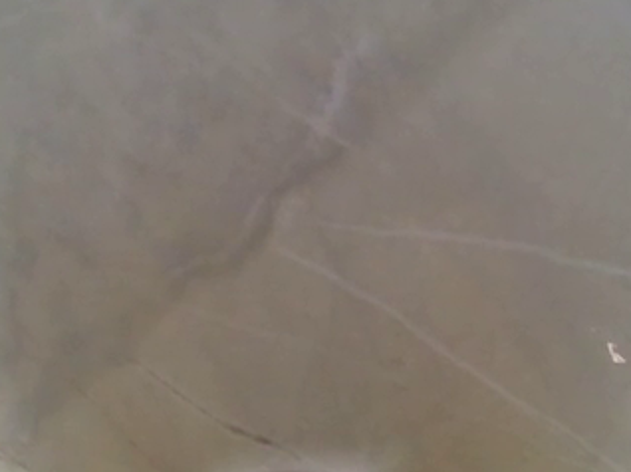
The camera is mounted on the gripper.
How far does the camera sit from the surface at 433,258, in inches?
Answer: The surface at 433,258 has a depth from the camera of 2.8 in.
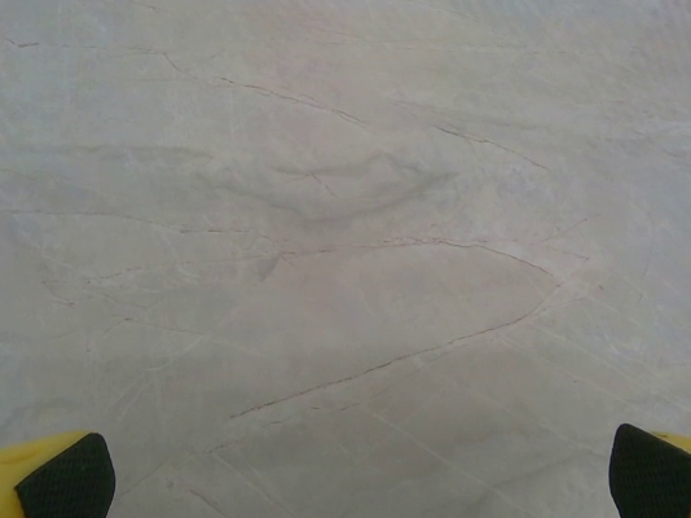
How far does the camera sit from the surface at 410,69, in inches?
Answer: The surface at 410,69 has a depth from the camera of 9.9 in.
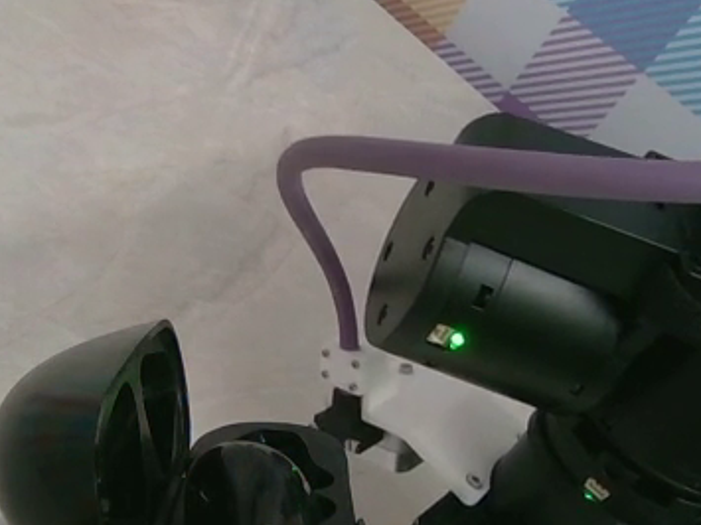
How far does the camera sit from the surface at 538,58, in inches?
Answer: The surface at 538,58 has a depth from the camera of 30.0 in.
